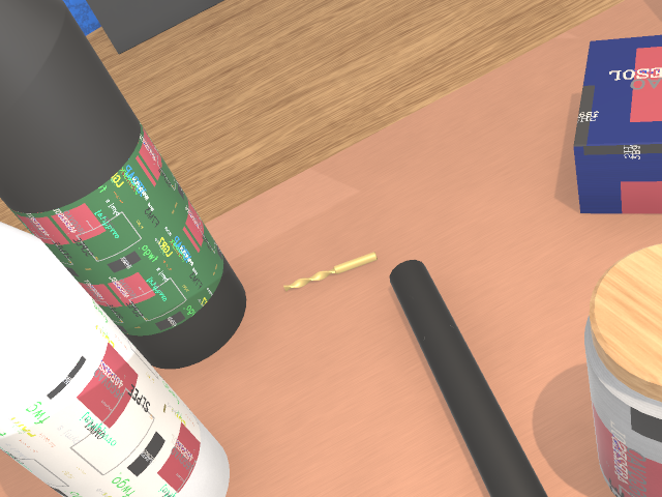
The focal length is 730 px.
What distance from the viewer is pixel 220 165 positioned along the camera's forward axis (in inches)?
74.98

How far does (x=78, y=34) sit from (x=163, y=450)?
0.21 metres

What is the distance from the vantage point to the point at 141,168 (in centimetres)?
41.0

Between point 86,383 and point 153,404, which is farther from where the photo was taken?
point 153,404

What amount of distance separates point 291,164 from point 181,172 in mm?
322

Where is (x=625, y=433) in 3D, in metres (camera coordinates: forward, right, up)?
(0.291, 0.117, -0.073)

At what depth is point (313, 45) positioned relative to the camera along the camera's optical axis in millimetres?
2163

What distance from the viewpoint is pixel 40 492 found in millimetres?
465

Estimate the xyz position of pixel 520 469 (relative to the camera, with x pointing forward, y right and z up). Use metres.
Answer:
(0.353, 0.092, -0.106)

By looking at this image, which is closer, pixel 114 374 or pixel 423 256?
pixel 114 374

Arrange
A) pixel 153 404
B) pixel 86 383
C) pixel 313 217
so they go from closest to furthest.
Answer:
pixel 86 383 < pixel 153 404 < pixel 313 217

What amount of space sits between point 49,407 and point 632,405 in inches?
9.25

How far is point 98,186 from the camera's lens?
39.1 centimetres

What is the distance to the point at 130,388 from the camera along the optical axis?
346 mm

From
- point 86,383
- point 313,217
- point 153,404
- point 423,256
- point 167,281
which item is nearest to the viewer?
point 86,383

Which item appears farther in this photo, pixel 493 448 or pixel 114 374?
pixel 493 448

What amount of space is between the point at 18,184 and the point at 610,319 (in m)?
0.29

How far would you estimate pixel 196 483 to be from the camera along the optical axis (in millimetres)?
395

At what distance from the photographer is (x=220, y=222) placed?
589 millimetres

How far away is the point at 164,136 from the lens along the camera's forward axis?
2085mm

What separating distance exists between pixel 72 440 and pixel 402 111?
1.57 meters

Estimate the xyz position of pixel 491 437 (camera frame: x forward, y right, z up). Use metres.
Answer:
(0.367, 0.081, -0.095)

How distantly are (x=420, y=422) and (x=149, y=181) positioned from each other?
0.675ft
